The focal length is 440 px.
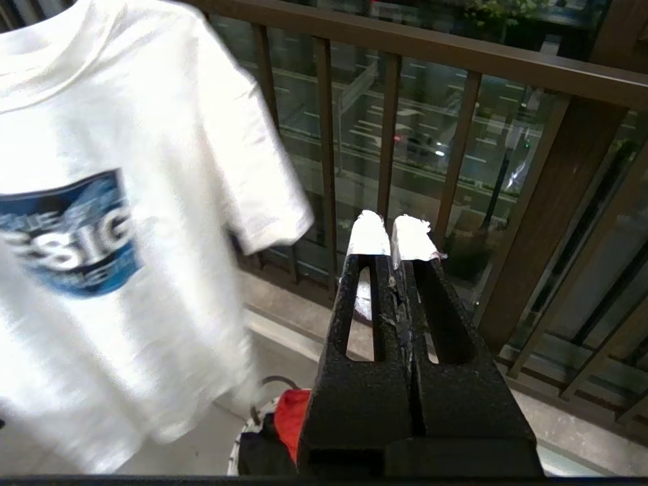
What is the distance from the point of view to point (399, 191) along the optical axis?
35.73 inches

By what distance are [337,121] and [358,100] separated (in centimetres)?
7.8

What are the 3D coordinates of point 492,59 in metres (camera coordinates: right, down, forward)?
(0.224, -0.244, 0.558)

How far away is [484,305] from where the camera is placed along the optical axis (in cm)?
97.4

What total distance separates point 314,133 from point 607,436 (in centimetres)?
98.7

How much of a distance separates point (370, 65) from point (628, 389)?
928 millimetres

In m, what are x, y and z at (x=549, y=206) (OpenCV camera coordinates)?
(0.388, -0.062, 0.719)

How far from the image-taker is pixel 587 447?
3.222ft

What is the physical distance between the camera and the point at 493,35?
61.8cm

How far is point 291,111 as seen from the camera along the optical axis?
2.972ft

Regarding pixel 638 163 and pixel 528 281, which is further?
pixel 528 281

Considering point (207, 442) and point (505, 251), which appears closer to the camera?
point (505, 251)

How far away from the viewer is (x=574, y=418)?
1.019 metres

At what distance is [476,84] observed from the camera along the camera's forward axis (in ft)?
2.065

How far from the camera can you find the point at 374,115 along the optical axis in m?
0.803

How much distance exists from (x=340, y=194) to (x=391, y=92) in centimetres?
33.1

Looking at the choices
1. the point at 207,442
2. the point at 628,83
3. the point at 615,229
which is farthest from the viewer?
the point at 207,442
